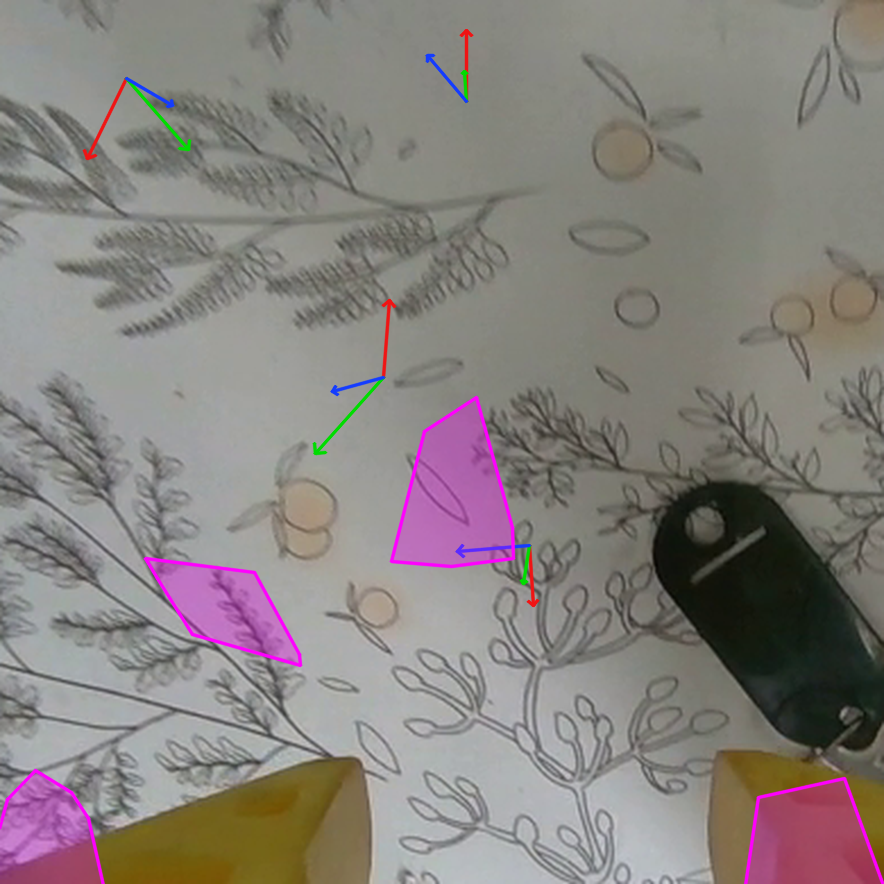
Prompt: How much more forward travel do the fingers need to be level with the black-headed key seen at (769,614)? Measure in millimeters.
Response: about 44 mm

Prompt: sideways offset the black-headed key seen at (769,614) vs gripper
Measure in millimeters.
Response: 36 mm to the right

